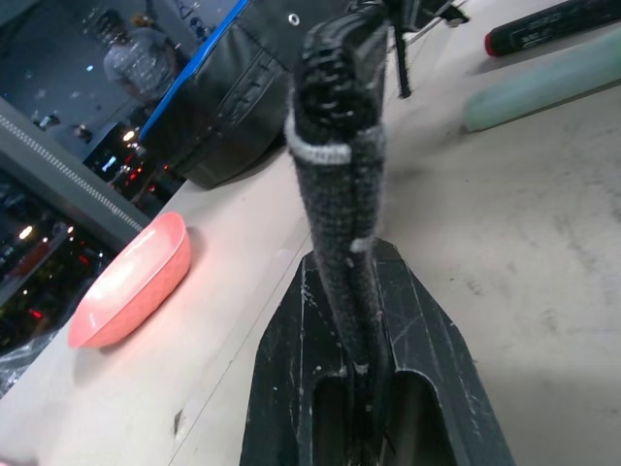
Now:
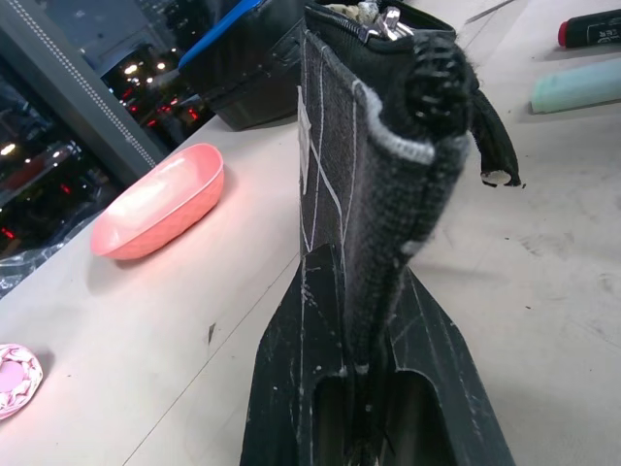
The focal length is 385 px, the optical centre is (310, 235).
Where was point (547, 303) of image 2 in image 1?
[493, 355]
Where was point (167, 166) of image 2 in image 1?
[141, 239]
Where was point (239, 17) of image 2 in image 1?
[180, 86]
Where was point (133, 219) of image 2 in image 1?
[111, 301]
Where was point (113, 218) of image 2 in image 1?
[92, 303]
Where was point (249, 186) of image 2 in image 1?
[217, 249]
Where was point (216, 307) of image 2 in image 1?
[183, 390]
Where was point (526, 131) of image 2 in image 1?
[464, 152]
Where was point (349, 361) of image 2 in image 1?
on the gripper
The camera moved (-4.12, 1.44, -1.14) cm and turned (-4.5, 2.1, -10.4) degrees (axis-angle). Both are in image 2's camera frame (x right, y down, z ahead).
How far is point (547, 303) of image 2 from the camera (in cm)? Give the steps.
Match in image 1: (493, 355)
Lens distortion: small
Without the rotation = (493, 355) rotated by (4.5, -2.1, 10.4) degrees = (451, 349)
Disparity in x = 451 - 547 = -96 px
Pixels from centre = 451 - 310 = 141 px
Depth = (focal length · move right - pixels from centre · move ahead) / disparity = (385 · (-4.12) - 141 · (-1.14)) / (-96) = (-1586.2 - (-160.74)) / (-96) = -1425.46 / (-96) = 14.8 cm
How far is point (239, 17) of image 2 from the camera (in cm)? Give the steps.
Match in image 1: (180, 86)
Lens distortion: small
Without the rotation = (180, 86) rotated by (4.5, -2.1, 10.4) degrees = (192, 24)
Disparity in x = 192 - 239 = -47 px
Pixels from centre = 192 - 310 = -118 px
Depth = (focal length · move right - pixels from centre · move ahead) / disparity = (385 · (-4.12) - (-118) · (-1.14)) / (-47) = (-1586.2 - 134.52) / (-47) = -1720.72 / (-47) = 36.6 cm
